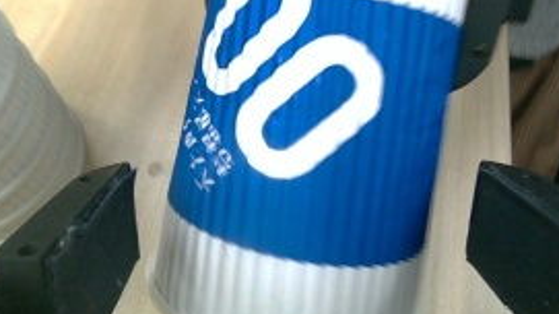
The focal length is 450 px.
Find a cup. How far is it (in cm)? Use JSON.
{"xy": [285, 267], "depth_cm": 8.9}
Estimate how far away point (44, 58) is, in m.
0.222
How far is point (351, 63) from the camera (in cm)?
8.5
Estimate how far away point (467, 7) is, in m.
0.100
